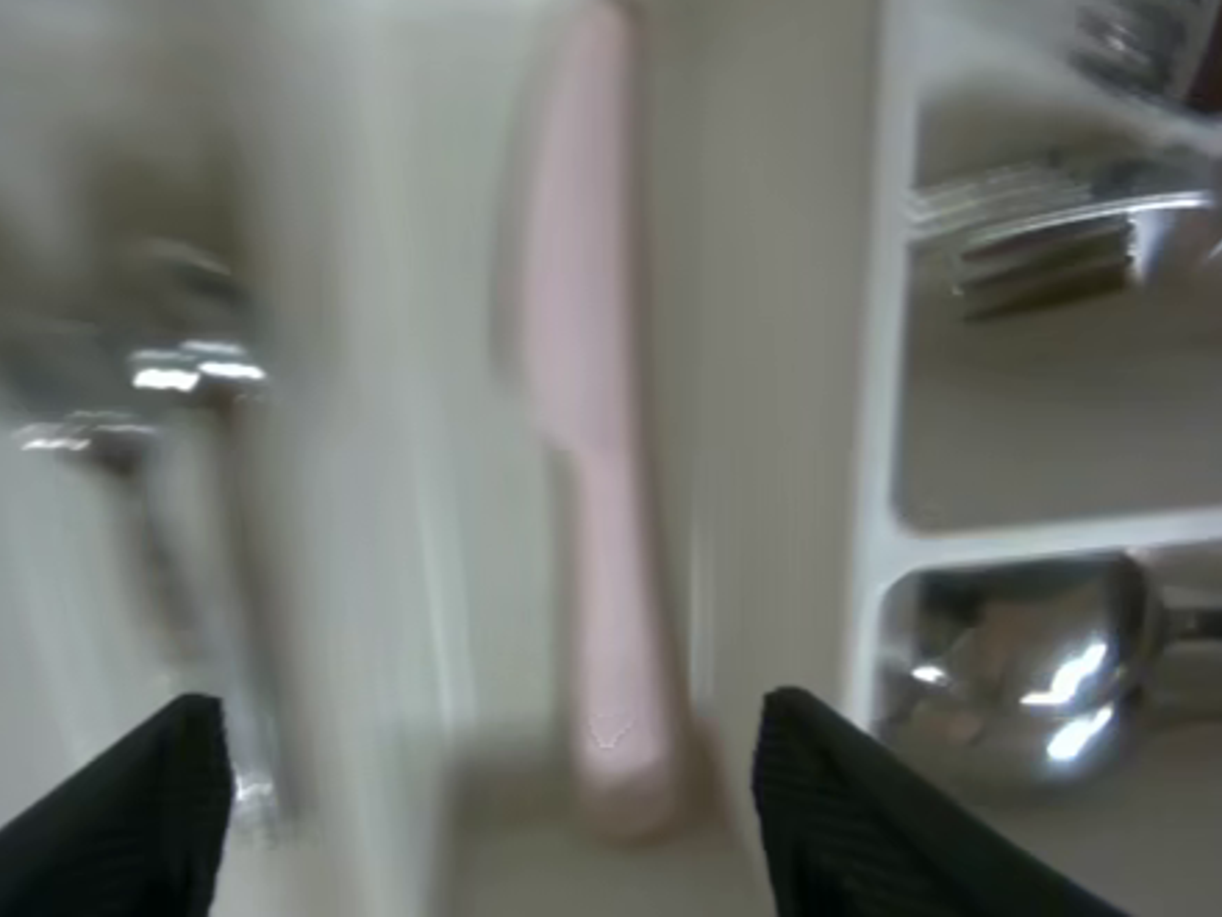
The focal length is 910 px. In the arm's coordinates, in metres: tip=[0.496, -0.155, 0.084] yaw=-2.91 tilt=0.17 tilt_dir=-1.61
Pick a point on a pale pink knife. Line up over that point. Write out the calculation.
Pale pink knife: pixel (587, 418)
Going straight down, the gripper lands at: (476, 464)
Gap right in the image ≈ 0.022 m
Gap up in the image ≈ 0.009 m
Image right, in the arm's axes = (cos(yaw), sin(yaw)) = (cos(-2.91), sin(-2.91)) = (-0.973, -0.230)
Image up, in the arm's axes = (-sin(yaw), cos(yaw)) = (0.230, -0.973)
Move = gap right * image right + gap up * image up = 0.022 * (-0.973, -0.230) + 0.009 * (0.230, -0.973) = (-0.019, -0.014) m
New position = tip + move = (0.496, -0.155) + (-0.019, -0.014) = (0.477, -0.169) m
Length of the move = sqrt((-0.019)^2 + (-0.014)^2) = 0.024 m
Lined up before moving (within 0.02 m)? 0.024 >= 0.02, so no
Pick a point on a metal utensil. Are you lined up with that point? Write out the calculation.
Metal utensil: pixel (137, 393)
Going straight down, the gripper lands at: (476, 464)
Gap right in the image ≈ -0.061 m
Gap up in the image ≈ 0.016 m
Image right, in the arm's axes = (cos(yaw), sin(yaw)) = (cos(-2.91), sin(-2.91)) = (-0.973, -0.230)
Image up, in the arm's axes = (-sin(yaw), cos(yaw)) = (0.230, -0.973)
Move = gap right * image right + gap up * image up = -0.061 * (-0.973, -0.230) + 0.016 * (0.230, -0.973) = (0.063, -0.002) m
New position = tip + move = (0.496, -0.155) + (0.063, -0.002) = (0.559, -0.157) m
Length of the move = sqrt(0.063^2 + (-0.002)^2) = 0.063 m
Lined up (within 0.02 m)? 0.063 >= 0.02, so no
